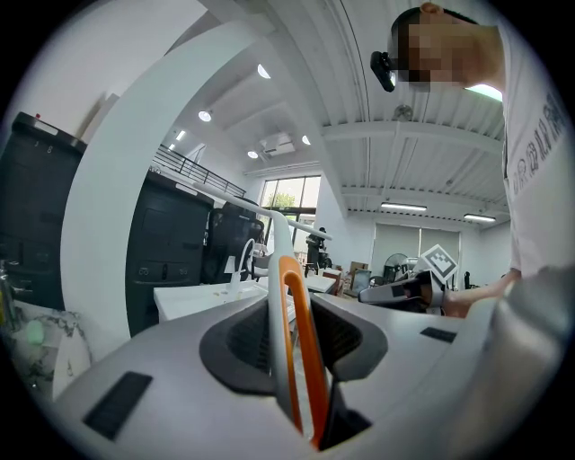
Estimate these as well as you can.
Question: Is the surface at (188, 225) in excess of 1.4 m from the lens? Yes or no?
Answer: no

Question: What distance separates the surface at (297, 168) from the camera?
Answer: about 566.5 cm

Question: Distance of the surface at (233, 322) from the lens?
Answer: about 6.3 cm

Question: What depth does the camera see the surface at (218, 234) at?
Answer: about 104.7 cm

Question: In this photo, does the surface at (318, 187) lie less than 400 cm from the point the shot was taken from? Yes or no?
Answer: no

